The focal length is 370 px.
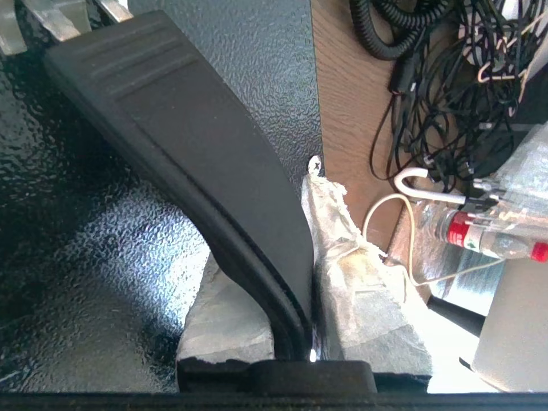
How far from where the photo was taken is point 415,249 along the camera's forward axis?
2.782 ft

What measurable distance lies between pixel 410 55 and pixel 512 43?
0.296 meters

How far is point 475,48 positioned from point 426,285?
0.539 metres

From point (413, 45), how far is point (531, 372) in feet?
2.141

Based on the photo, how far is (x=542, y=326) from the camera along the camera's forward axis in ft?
2.433

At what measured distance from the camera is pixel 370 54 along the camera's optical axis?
1.994 ft

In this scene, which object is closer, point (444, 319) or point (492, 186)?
point (492, 186)

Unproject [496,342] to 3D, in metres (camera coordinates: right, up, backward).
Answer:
(0.461, -0.285, -0.784)

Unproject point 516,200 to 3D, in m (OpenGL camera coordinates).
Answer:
(0.405, 0.008, -0.635)

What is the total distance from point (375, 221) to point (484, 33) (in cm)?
43.4

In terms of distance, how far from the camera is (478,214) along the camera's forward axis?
69.5cm

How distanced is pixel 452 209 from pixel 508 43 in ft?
1.191

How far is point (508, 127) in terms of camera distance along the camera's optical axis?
891 mm

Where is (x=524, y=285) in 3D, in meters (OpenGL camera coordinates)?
(0.516, -0.165, -0.786)

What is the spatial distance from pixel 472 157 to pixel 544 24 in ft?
1.093

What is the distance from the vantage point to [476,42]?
30.00 inches

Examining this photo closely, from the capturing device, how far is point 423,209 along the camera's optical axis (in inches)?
32.35

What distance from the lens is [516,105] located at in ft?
2.949

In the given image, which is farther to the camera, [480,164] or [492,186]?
[480,164]

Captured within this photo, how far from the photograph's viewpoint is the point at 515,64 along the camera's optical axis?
0.826 meters
